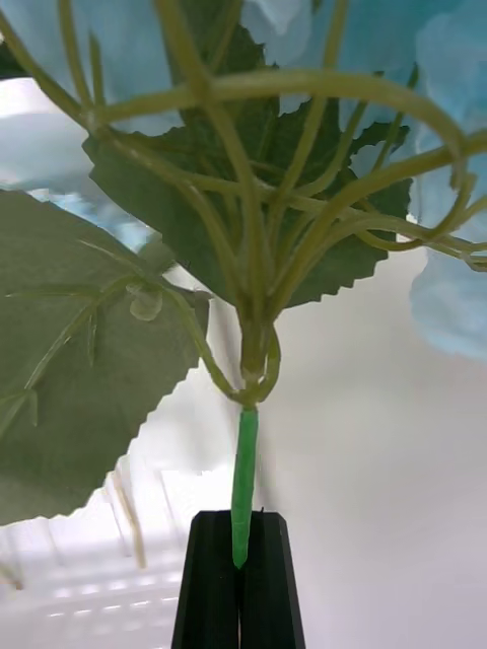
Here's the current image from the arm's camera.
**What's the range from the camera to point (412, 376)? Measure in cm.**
29.3 centimeters

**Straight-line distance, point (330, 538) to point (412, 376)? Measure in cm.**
14.9 centimeters

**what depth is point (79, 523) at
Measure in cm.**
32.8 centimeters

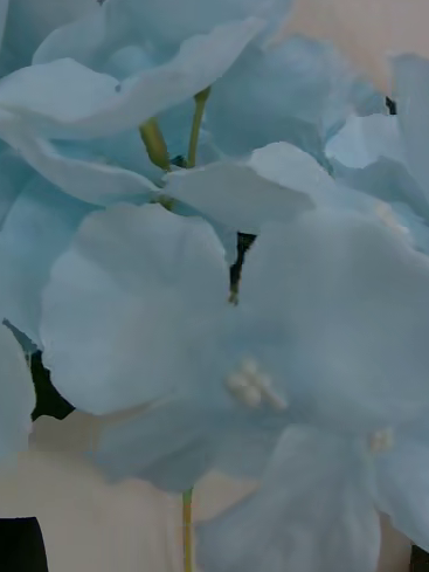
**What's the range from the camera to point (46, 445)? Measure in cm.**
15.8 centimeters

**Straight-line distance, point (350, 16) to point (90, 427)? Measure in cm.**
16.3 centimeters

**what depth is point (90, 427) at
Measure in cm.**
16.0 centimeters

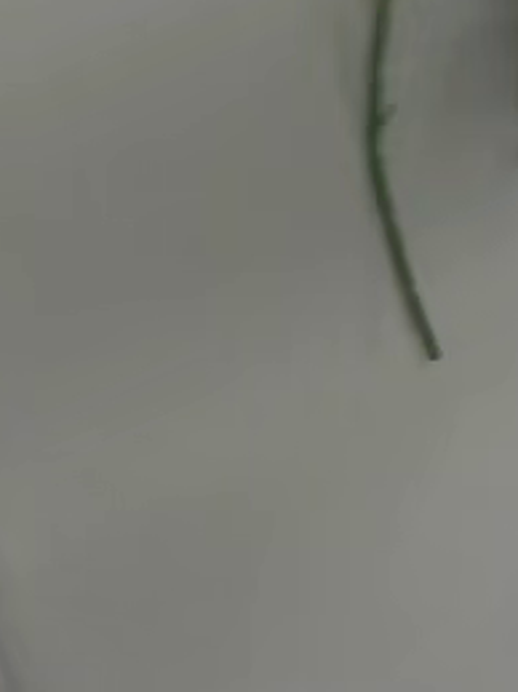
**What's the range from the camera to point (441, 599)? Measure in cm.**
51.4 centimeters

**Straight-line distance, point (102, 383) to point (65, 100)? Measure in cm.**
11.0 centimeters

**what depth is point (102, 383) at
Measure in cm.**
40.9 centimeters

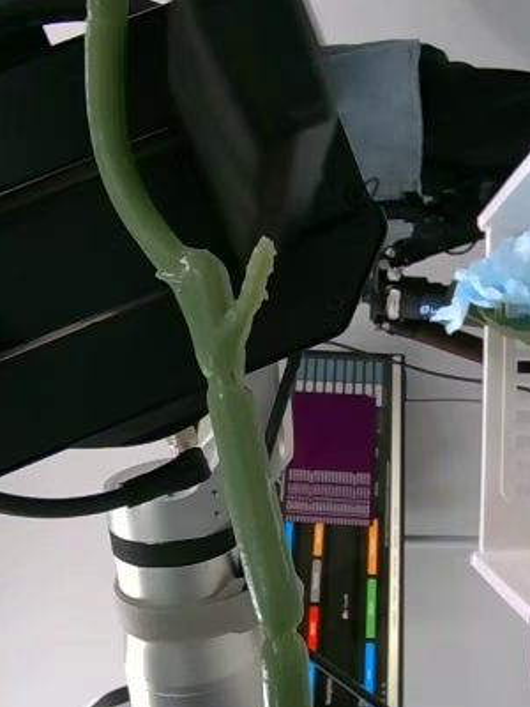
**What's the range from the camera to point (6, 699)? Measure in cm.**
231.3 centimeters

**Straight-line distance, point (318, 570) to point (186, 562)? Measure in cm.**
162.4 centimeters

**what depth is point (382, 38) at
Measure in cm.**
228.3 centimeters

